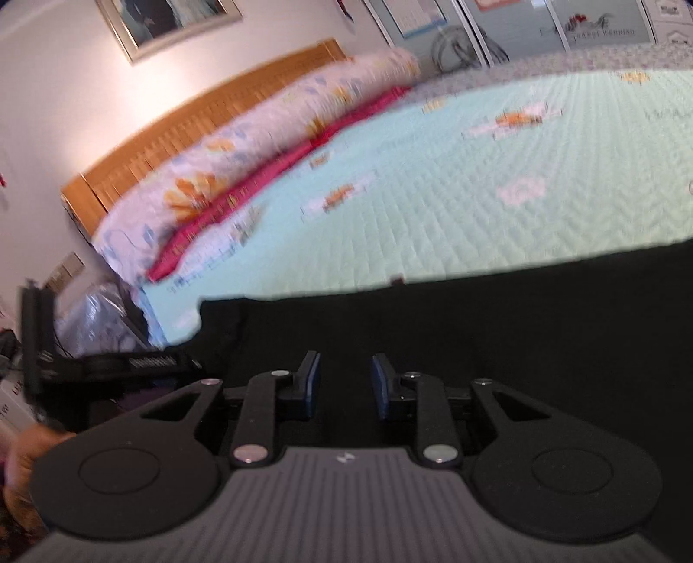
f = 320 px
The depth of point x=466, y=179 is 14.0 in.
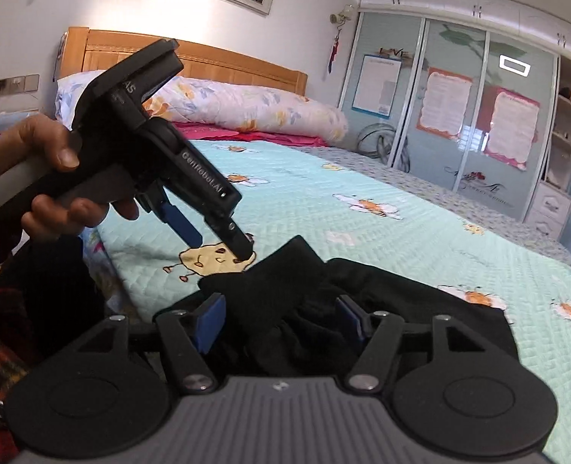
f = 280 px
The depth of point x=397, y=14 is 80.7 in.
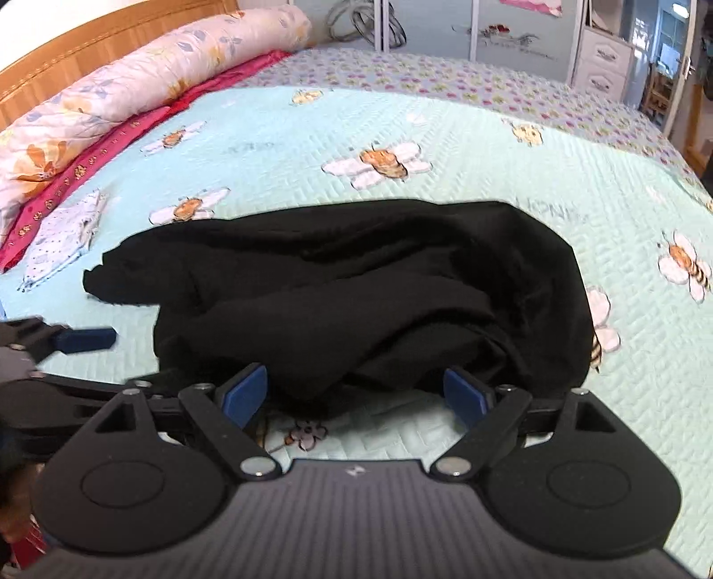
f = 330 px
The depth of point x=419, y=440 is 9.8 in.
